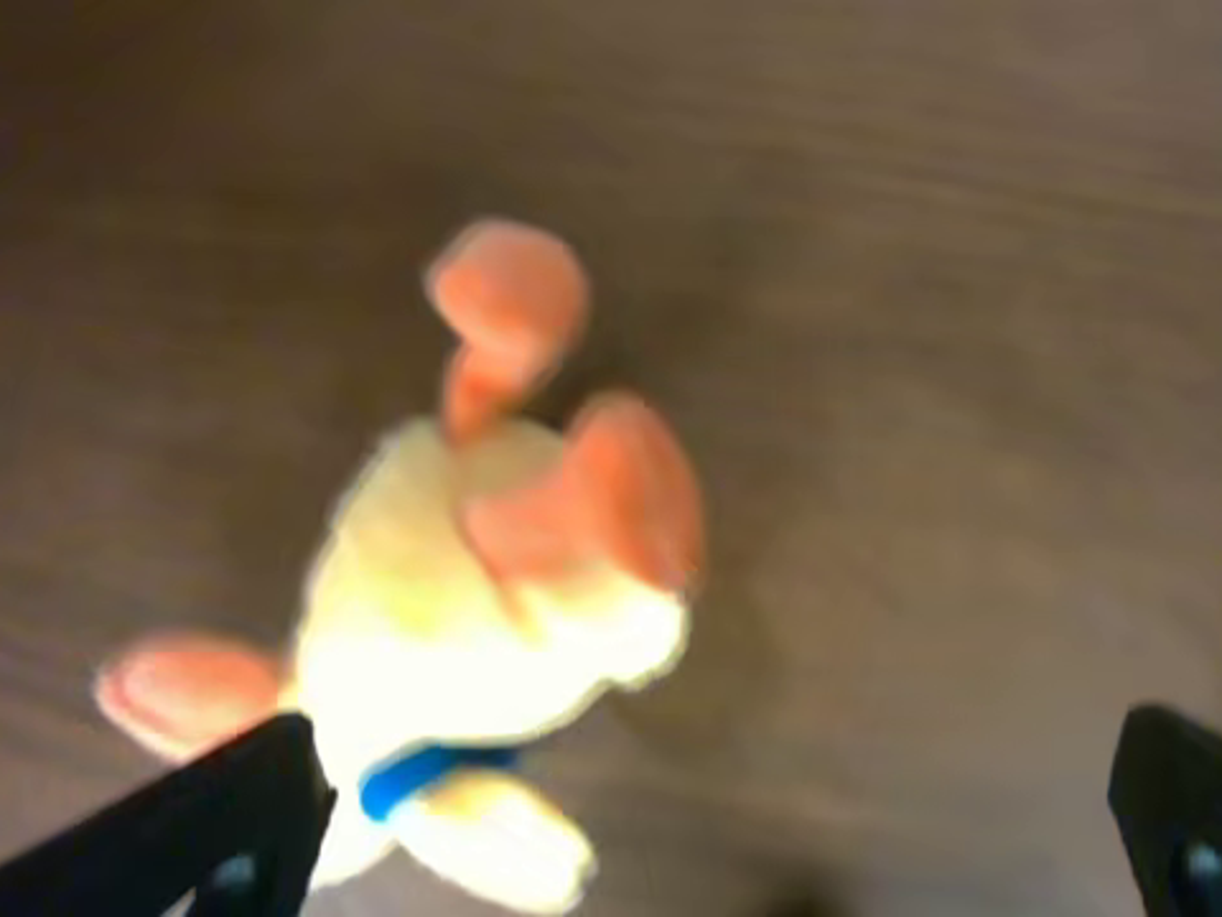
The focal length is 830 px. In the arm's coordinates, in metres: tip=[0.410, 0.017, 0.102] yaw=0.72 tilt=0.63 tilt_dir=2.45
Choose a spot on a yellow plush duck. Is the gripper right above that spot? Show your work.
Yellow plush duck: at (507, 564)
Where the gripper would land: (774, 671)
Offset right in the image ≈ -0.044 m
Offset up in the image ≈ 0.023 m
Image right, in the arm's axes = (cos(yaw), sin(yaw)) = (cos(0.72), sin(0.72)) = (0.752, 0.659)
Image up, in the arm's axes = (-sin(yaw), cos(yaw)) = (-0.659, 0.752)
Move = offset right * image right + offset up * image up = -0.044 * (0.752, 0.659) + 0.023 * (-0.659, 0.752) = (-0.048, -0.012) m
New position = tip + move = (0.410, 0.017) + (-0.048, -0.012) = (0.362, 0.005) m
Distance to move = sqrt((-0.048)^2 + (-0.012)^2) = 0.049 m
Lined up (within 0.02 m)? 0.049 >= 0.02, so no
